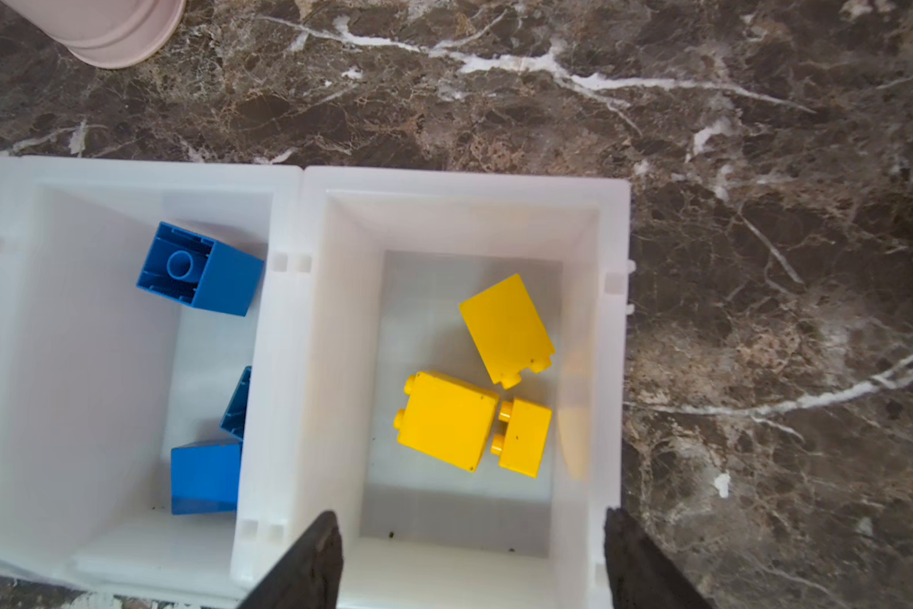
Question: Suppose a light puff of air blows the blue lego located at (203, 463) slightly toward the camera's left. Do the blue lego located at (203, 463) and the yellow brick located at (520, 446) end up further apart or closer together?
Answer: further apart

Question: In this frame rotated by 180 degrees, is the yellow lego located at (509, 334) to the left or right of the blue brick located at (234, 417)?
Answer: left

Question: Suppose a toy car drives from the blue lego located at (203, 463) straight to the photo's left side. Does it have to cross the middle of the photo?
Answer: no

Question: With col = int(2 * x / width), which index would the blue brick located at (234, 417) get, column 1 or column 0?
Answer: column 0

